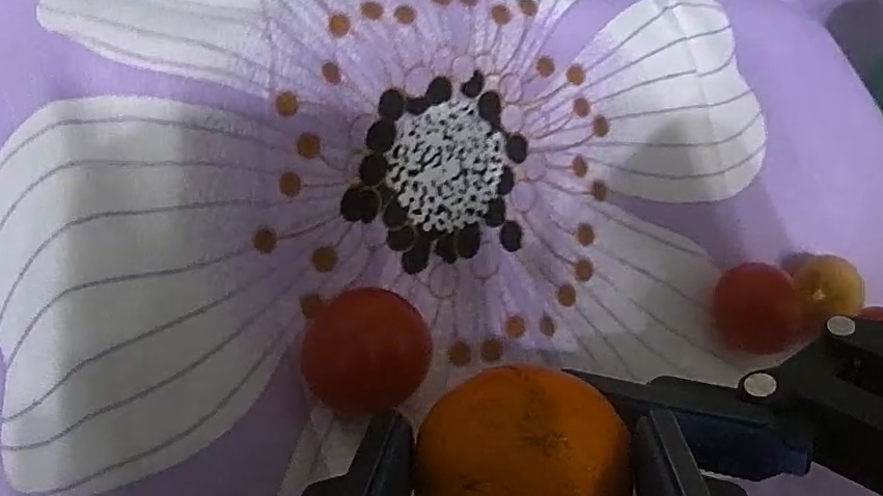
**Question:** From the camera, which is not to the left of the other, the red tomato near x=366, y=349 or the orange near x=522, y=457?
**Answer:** the orange

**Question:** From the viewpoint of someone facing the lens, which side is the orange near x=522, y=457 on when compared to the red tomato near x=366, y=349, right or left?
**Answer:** left

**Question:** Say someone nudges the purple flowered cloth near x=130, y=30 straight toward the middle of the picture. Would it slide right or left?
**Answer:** right

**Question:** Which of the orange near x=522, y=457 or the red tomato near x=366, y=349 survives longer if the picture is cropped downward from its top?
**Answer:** the orange

